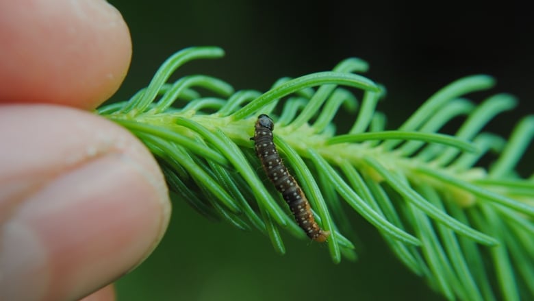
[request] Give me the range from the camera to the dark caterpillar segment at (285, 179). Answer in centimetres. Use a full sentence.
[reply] From the viewpoint of this photo, the dark caterpillar segment at (285, 179) is 8.8 centimetres away.
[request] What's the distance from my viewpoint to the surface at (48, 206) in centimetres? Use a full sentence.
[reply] Measured from the camera, the surface at (48, 206) is 7.9 centimetres away.
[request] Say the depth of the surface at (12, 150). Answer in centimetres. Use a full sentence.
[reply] Relative to the camera, the surface at (12, 150) sits at a depth of 7.7 centimetres.
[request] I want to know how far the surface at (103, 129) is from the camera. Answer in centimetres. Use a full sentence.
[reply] Seen from the camera, the surface at (103, 129) lies at a depth of 7.9 centimetres.
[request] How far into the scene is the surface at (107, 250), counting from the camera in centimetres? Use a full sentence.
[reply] The camera is separated from the surface at (107, 250) by 8.3 centimetres.
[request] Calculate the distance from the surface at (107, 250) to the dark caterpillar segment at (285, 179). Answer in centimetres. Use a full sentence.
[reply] As the crow flies, the surface at (107, 250) to the dark caterpillar segment at (285, 179) is 2.1 centimetres.
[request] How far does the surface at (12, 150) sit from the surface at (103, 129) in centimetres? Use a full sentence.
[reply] From the surface at (103, 129) to the surface at (12, 150) it is 0.9 centimetres.
